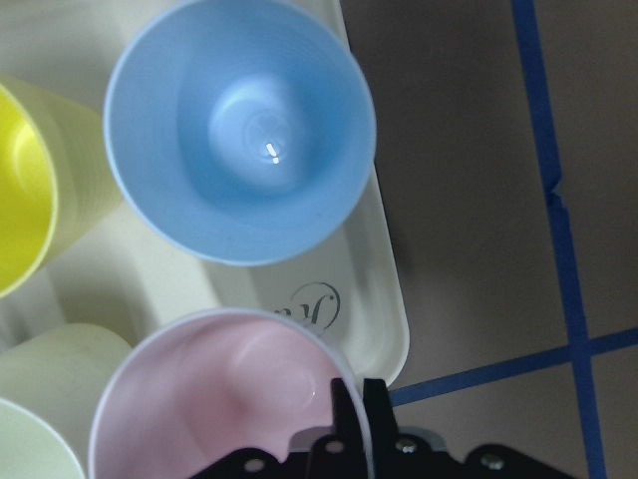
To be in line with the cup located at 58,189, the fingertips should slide 0.096 m left.
